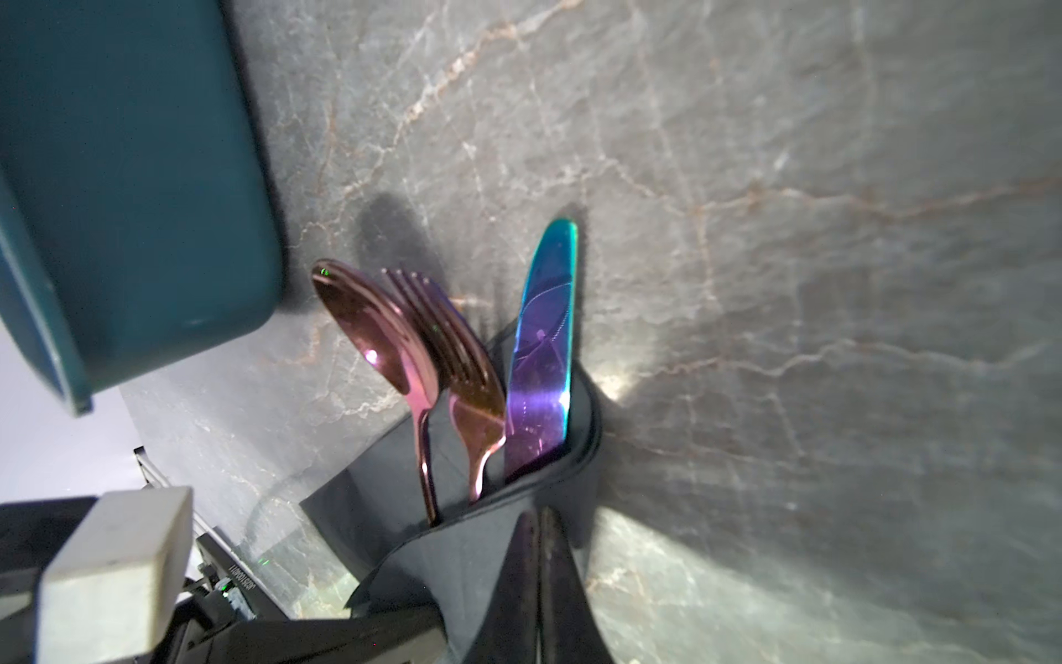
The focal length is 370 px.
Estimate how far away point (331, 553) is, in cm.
22.4
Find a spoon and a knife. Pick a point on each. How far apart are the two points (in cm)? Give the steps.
Spoon: at (374, 321), depth ≈ 10.6 cm
Knife: at (540, 372), depth ≈ 9.1 cm
Offset across the image ≈ 4.9 cm
Depth offset = 10.6 - 9.1 = 1.5 cm
Total distance = √(offset across the image² + depth offset²) = √(4.9² + 1.5²) = 5.1 cm
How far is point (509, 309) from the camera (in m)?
0.100
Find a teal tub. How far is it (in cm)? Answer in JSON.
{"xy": [141, 270], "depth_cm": 11.1}
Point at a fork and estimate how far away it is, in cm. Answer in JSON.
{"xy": [477, 395], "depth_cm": 10.7}
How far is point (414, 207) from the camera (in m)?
0.107
